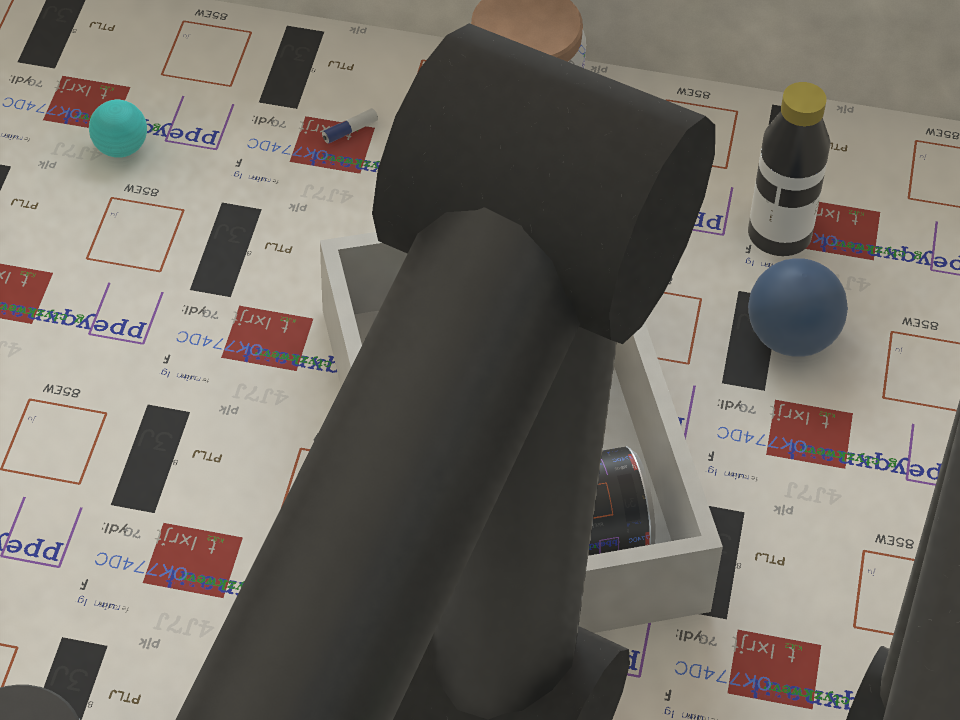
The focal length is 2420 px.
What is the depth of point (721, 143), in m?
1.831
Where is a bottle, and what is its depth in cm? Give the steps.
Location: (790, 173)
Edges: (759, 163), (824, 174)
Size in the image = √((824 − 759)² + (174 − 163)²) = 66 px
Actual size ≈ 4.6 cm
Depth = focal length × actual size / size in the image = 2420 × 4.6 / 66 = 168.7 cm
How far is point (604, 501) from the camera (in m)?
1.533
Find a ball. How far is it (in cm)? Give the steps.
Location: (798, 307)
Edges: (763, 272), (832, 342)
Size in the image = √((832 − 763)² + (342 − 272)²) = 98 px
Actual size ≈ 6.7 cm
Depth = focal length × actual size / size in the image = 2420 × 6.7 / 98 = 165.4 cm
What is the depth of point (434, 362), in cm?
95.4
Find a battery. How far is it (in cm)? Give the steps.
Location: (350, 125)
Edges: (323, 138), (376, 113)
Size in the image = √((376 − 323)² + (138 − 113)²) = 59 px
Actual size ≈ 4.6 cm
Depth = focal length × actual size / size in the image = 2420 × 4.6 / 59 = 188.7 cm
